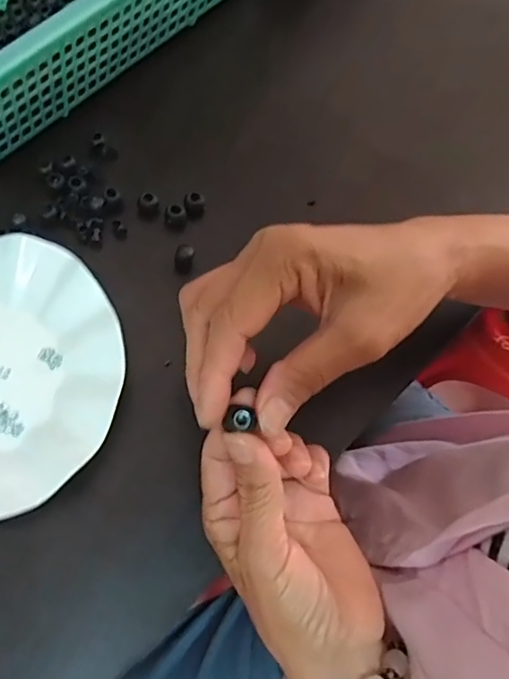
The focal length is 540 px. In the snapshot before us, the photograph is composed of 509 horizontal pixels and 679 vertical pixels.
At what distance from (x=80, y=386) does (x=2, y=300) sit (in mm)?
84

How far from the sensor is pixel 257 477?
0.789 ft

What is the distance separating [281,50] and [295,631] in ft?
1.467

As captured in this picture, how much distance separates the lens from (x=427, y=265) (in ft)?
0.837

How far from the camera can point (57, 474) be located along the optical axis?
296 mm

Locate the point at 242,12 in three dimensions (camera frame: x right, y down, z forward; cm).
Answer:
(-1.5, -28.0, 47.9)

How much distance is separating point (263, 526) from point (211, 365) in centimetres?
7.4

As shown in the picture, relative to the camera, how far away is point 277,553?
23.6cm

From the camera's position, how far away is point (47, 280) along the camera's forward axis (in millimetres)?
347

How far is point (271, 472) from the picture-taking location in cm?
24.2

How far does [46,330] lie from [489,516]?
26.9 centimetres

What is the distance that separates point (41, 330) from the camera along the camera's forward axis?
34.2 cm

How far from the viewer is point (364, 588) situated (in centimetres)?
27.1

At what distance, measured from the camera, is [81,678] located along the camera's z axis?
0.899ft

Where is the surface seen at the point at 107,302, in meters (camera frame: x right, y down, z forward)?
(-0.098, -0.024, 0.340)

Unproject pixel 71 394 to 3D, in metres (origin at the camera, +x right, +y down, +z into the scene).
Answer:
(-0.118, 0.036, 0.326)

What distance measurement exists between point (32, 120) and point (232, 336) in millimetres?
263
